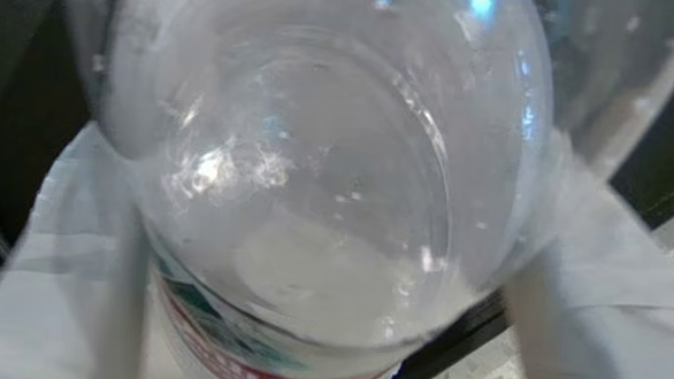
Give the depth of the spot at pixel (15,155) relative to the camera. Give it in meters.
The depth is 0.221 meters.

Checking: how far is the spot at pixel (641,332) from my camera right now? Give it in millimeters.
I'd say 95 millimeters.

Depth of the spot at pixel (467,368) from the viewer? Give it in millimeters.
It's 211 millimeters away.

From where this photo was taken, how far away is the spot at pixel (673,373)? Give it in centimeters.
I'd estimate 9.0 centimeters.

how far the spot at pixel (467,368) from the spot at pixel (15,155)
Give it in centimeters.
My estimate is 14.7 centimeters.

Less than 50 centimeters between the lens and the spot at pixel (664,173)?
yes

